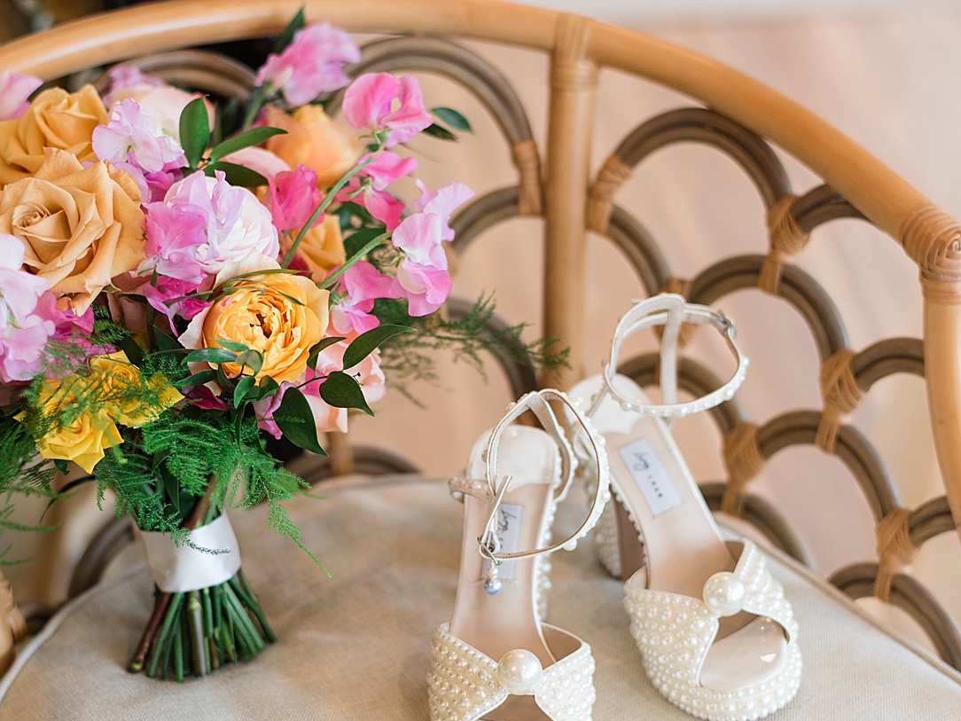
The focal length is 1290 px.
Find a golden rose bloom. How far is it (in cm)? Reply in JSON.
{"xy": [74, 223], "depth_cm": 53.6}
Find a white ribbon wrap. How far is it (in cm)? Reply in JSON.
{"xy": [193, 560], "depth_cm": 65.8}
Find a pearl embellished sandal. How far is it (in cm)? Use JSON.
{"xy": [683, 546], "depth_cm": 71.7}
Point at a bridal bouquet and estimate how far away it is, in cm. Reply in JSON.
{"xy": [137, 305], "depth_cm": 57.3}
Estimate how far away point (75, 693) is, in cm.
66.9
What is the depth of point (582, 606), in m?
0.729
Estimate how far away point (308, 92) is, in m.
0.689
